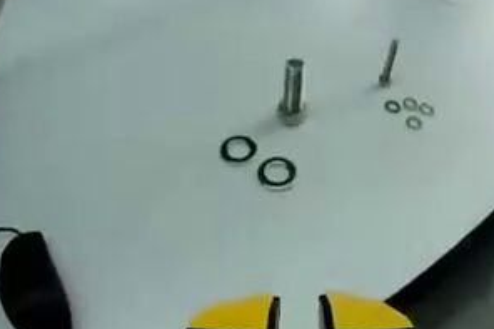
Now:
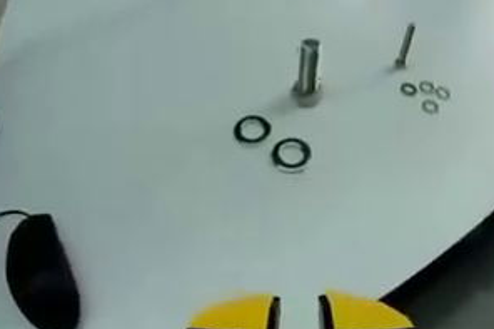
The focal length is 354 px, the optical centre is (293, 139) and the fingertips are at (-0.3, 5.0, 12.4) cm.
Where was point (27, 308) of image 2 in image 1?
[20, 324]
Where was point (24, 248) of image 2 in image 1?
[15, 265]
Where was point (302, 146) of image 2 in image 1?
[287, 164]
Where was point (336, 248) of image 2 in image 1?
[325, 262]
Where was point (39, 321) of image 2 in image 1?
out of view
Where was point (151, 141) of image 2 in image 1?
[139, 159]
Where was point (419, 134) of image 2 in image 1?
[404, 151]
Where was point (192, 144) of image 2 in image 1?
[180, 162]
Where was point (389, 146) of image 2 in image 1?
[374, 162]
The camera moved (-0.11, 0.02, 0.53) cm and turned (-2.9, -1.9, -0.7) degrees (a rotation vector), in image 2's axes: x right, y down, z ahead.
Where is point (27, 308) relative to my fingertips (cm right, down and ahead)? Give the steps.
Match in image 1: (20, 324)
Lens distortion: too large to triangulate
Depth ~ 19.2 cm
Right of the camera ~ -20.5 cm
Down from the camera ~ 13.1 cm
Offset = (right, down, depth) - fingertips = (-20.5, 13.1, 19.2) - (-0.3, 5.0, 12.4) = (-20.2, 8.1, 6.8) cm
If I closed now, would that point be between the fingertips? no
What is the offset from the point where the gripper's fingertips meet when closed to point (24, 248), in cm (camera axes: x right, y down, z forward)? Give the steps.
Match in image 1: (15, 265)
Lens distortion: too large to triangulate
Depth ~ 22.5 cm
Right of the camera ~ -22.8 cm
Down from the camera ~ 9.2 cm
Offset = (right, down, depth) - fingertips = (-22.8, 9.2, 22.5) - (-0.3, 5.0, 12.4) = (-22.5, 4.2, 10.1) cm
If I closed now, would that point be between the fingertips? no
